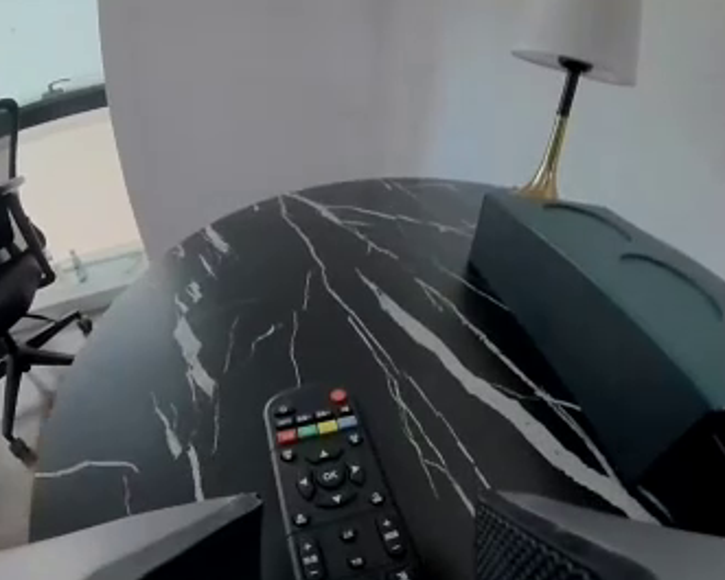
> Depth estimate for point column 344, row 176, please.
~1.543 m.
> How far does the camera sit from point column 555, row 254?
~0.199 m.
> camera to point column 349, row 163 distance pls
~1.513 m.
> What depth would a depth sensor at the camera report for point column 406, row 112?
~1.175 m.
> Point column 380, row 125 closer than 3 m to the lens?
Yes.
